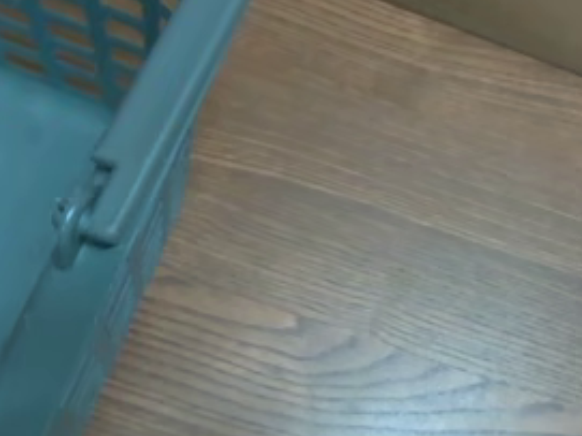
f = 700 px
Of the point at [168, 220] and the point at [31, 99], which has the smaller depth? Answer in JSON. -> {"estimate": "point at [168, 220]"}
Tell me which of the point at [166, 168] and the point at [568, 190] is more distant from the lens. Answer in JSON. -> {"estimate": "point at [568, 190]"}
Could you work out the distance between the point at [568, 190] and the point at [372, 426] in inches? Answer in JSON. -> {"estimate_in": 9.0}
Estimate the camera's range to the point at [409, 321]. (in inches) Answer in JSON. -> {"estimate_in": 18.0}
What distance is the point at [372, 426] from the camera at in inches? Answer in JSON. -> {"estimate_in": 17.0}
What is the depth value of the point at [78, 314] in inches? Answer in JSON. -> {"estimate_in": 7.2}
How much distance lies between the point at [409, 321] and the point at [168, 220], point to point in inches? Answer in JSON. -> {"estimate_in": 6.8}
